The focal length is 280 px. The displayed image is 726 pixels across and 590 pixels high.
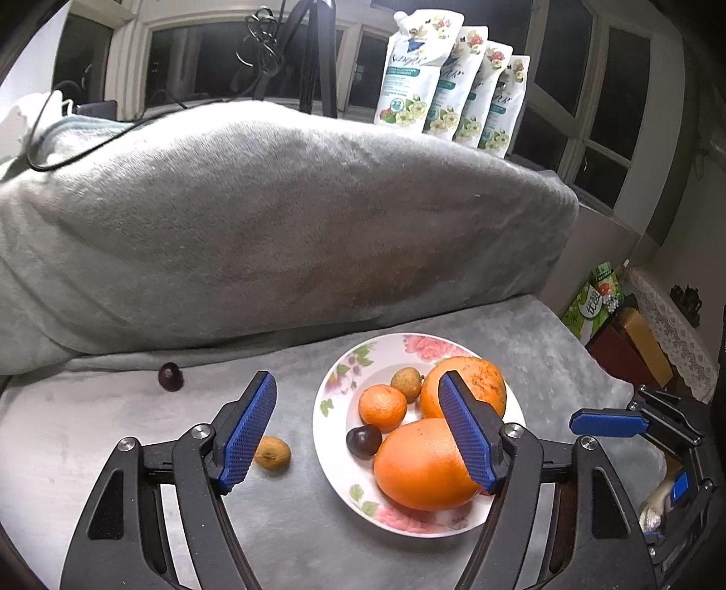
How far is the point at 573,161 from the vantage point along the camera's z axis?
130.1 cm

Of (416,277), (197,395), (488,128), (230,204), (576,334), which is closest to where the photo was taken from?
(230,204)

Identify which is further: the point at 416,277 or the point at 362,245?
the point at 416,277

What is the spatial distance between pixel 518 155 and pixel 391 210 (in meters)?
1.479

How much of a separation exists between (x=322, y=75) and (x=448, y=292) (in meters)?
0.277

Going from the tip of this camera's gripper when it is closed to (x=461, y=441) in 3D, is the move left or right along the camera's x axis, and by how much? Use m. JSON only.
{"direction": "right", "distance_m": 0.038}

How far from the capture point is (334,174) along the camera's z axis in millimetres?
167

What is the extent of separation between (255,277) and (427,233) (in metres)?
0.149

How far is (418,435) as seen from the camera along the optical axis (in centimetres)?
15.0

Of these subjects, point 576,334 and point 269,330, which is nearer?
point 269,330

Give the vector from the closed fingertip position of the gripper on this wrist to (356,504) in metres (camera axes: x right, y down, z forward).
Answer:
(0.000, 0.089, 0.008)

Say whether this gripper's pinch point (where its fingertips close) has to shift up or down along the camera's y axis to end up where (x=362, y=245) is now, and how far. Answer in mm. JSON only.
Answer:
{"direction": "up", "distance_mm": 78}

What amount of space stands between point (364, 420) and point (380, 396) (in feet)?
0.074

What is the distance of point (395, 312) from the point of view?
29.8cm

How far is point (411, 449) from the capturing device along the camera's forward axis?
0.144 meters

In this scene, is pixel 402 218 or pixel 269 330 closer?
pixel 402 218

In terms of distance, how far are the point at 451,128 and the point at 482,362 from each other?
365 millimetres

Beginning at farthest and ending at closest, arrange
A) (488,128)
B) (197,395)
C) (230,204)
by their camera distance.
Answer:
(488,128) > (197,395) > (230,204)

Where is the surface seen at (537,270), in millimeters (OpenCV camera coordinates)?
(284, -49, 375)

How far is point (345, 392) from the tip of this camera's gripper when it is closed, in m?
0.089

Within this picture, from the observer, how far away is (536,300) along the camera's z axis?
405mm

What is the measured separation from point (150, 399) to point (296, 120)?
0.248m

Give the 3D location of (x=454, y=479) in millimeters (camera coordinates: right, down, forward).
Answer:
(53, 97, 124)

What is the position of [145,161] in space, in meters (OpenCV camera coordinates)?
(-0.124, -0.082, 0.113)

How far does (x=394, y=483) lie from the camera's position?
0.140 meters

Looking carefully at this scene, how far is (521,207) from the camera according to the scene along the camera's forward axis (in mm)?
275

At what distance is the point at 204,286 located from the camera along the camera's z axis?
177 millimetres
